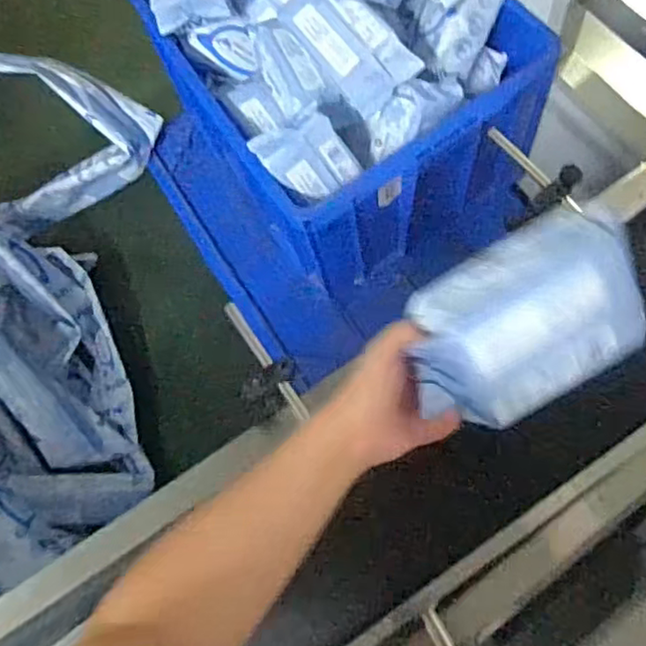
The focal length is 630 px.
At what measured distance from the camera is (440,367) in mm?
485

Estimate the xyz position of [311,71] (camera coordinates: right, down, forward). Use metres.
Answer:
(-0.011, -0.358, 0.851)

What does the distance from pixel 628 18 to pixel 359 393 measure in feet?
2.122

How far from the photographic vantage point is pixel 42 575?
23.76 inches

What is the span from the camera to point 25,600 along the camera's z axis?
600 millimetres

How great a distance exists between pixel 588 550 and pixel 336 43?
660mm

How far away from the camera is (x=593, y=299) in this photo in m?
0.462

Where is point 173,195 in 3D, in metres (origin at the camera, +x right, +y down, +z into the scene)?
(-0.286, -0.265, 1.257)

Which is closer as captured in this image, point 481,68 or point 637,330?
point 637,330

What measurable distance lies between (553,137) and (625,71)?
685mm

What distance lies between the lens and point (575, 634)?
0.544 metres

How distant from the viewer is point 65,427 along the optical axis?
1420 millimetres

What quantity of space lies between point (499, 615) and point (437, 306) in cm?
25.3

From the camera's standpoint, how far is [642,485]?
22.19 inches

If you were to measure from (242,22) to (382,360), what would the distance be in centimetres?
70.5

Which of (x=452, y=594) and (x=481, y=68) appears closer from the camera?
(x=452, y=594)

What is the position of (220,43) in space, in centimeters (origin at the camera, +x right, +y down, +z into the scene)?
(-15.4, -44.5, 95.9)

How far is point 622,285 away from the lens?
0.469 meters

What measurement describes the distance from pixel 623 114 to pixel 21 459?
1302mm

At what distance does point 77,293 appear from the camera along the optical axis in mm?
1496
